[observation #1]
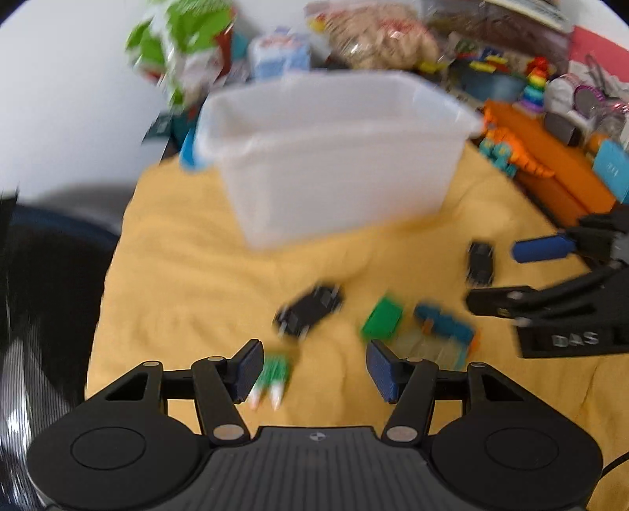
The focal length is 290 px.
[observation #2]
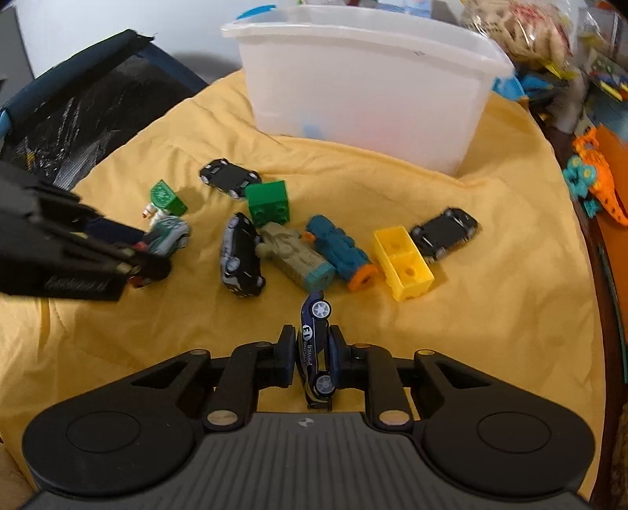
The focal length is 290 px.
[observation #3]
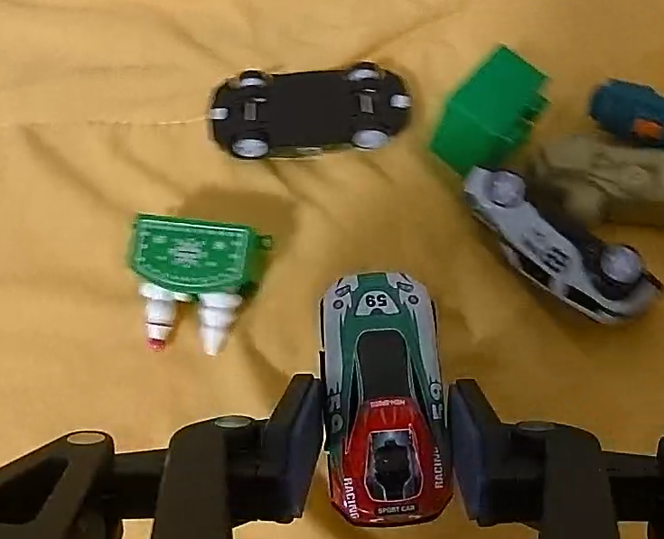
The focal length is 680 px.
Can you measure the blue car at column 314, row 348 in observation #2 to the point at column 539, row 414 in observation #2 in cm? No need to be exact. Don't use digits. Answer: nine centimetres
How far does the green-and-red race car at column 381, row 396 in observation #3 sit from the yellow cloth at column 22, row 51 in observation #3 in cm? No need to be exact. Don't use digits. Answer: twenty-one centimetres
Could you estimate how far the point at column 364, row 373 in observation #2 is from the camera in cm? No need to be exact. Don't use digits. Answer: nine centimetres
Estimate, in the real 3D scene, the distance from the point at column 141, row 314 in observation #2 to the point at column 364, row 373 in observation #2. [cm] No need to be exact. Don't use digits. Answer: sixteen centimetres
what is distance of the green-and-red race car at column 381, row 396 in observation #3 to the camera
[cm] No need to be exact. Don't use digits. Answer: thirteen centimetres
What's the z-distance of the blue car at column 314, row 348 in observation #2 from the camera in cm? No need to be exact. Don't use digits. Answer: twelve centimetres
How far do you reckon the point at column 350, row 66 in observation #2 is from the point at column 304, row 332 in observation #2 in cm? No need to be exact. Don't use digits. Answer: twenty centimetres
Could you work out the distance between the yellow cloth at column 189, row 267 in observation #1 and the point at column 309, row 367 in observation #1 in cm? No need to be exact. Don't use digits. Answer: sixteen centimetres
